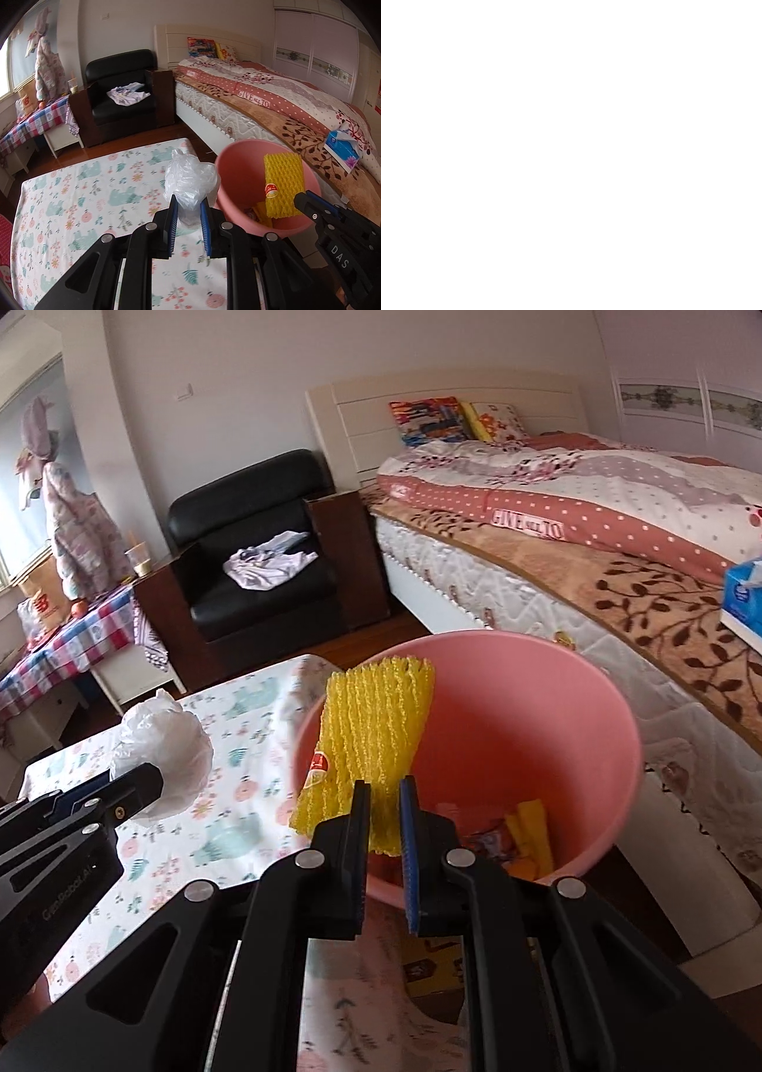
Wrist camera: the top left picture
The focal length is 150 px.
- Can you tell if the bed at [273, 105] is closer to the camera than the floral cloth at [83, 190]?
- Nope
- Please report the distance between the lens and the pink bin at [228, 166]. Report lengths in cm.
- ~29.9cm
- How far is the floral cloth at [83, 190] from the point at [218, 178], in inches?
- ~10.8in
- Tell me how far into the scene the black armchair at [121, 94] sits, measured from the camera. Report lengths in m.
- ~1.050m
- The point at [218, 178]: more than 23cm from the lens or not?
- Nope
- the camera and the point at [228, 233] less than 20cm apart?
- Yep
